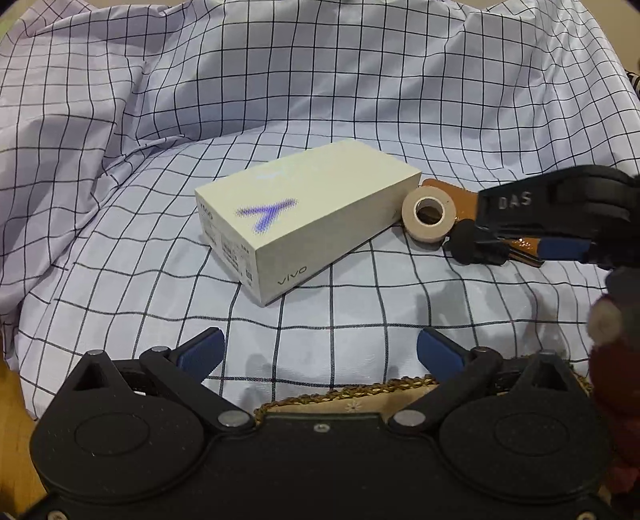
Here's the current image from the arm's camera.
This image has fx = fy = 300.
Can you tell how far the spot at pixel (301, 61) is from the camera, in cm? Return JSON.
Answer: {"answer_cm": 35.8}
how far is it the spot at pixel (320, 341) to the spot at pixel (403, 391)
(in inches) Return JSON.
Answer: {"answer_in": 2.3}
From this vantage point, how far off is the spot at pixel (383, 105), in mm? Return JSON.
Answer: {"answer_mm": 392}
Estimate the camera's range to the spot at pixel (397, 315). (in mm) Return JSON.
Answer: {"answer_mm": 189}
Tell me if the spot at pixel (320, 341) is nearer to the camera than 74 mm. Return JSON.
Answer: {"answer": false}
